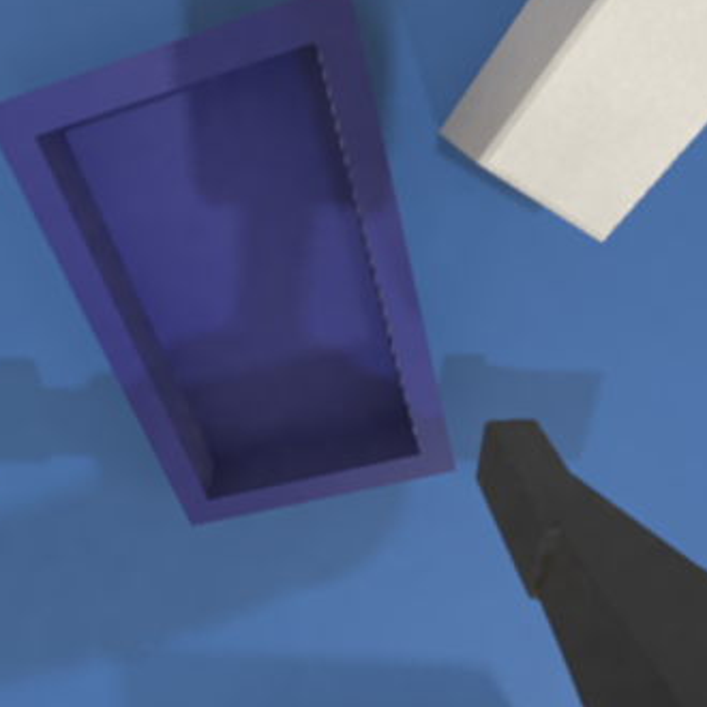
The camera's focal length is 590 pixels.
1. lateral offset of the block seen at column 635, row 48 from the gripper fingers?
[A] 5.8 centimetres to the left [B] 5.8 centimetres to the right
[B]
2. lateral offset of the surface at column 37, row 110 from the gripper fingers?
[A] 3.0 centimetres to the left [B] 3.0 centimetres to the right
[A]
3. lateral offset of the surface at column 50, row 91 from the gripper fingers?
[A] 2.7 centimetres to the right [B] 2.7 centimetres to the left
[B]
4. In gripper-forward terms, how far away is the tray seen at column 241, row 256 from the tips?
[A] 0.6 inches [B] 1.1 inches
[B]
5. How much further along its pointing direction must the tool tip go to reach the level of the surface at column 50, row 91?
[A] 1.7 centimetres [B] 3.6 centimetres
[A]
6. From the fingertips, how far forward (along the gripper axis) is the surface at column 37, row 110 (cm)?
1.7 centimetres
